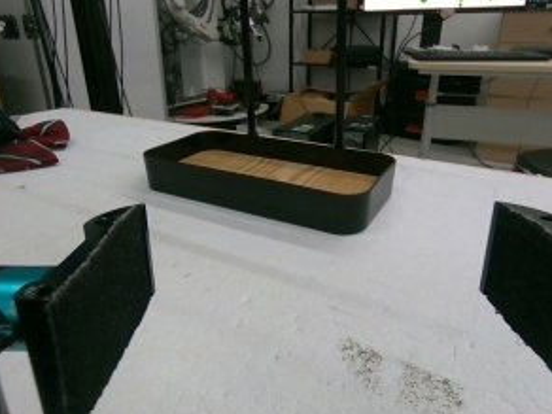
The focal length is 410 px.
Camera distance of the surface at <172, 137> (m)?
0.51

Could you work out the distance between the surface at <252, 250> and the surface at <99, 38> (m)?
1.34

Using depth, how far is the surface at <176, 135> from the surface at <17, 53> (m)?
1.93

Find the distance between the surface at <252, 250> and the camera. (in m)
0.26

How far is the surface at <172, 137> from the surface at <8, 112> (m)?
2.10

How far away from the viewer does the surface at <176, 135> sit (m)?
0.53

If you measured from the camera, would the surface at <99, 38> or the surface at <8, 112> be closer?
surface at <99, 38>

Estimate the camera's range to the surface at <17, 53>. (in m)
1.96

